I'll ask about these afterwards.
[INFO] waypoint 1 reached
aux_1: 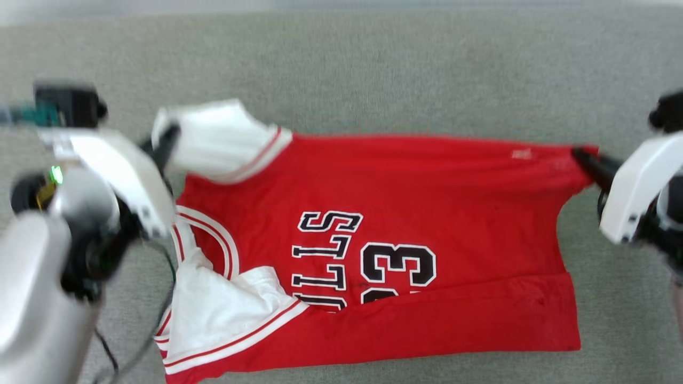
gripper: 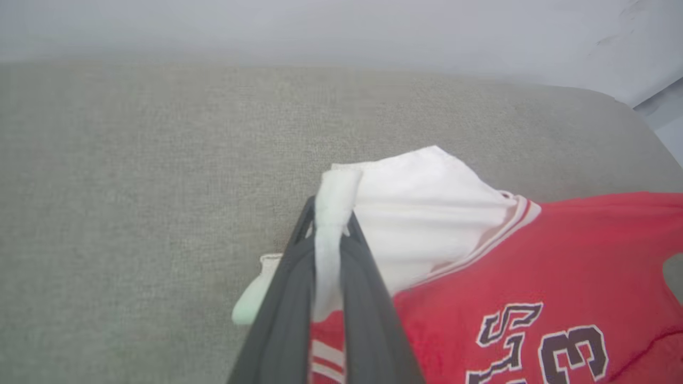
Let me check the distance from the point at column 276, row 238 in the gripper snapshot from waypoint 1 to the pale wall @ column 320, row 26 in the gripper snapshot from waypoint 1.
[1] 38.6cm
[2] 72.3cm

1

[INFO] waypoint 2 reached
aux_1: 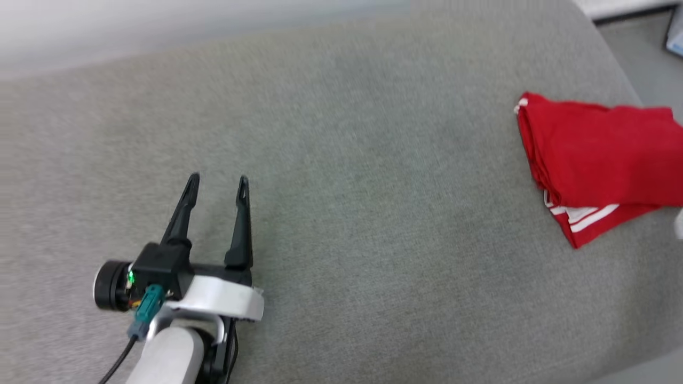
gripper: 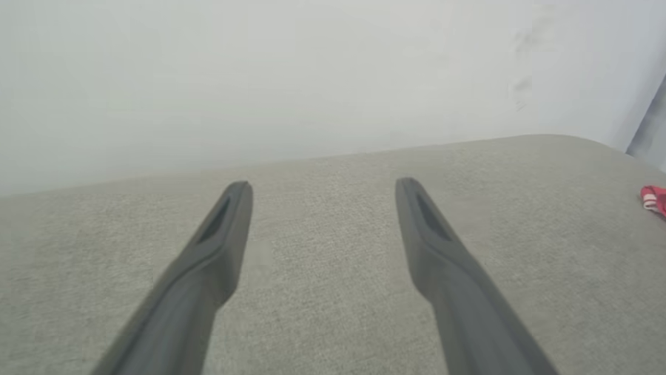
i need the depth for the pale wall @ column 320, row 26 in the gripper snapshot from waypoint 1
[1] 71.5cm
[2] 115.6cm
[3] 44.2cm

3

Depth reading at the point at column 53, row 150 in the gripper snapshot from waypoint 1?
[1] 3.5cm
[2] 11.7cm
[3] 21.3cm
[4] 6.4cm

3

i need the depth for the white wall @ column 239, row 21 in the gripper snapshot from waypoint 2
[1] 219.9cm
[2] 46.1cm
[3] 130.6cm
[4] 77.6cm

2

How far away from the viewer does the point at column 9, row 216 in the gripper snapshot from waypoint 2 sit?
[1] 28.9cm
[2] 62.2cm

1

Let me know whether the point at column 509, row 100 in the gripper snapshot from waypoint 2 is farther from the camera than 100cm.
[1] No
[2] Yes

1

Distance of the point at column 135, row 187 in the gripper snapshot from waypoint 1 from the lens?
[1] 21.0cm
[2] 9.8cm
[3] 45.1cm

1

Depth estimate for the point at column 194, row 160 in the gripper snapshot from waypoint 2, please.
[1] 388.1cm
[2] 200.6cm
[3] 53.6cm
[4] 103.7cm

3

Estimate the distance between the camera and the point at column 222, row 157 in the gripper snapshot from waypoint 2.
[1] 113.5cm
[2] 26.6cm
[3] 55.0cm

3

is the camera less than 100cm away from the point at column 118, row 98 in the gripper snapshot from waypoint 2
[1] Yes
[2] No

1

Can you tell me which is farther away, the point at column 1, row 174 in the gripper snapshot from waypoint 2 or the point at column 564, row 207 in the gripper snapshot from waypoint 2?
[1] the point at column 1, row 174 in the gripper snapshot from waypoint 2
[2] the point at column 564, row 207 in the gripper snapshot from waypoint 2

1

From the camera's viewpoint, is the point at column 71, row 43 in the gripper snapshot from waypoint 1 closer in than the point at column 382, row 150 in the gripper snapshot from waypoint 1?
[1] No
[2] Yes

1

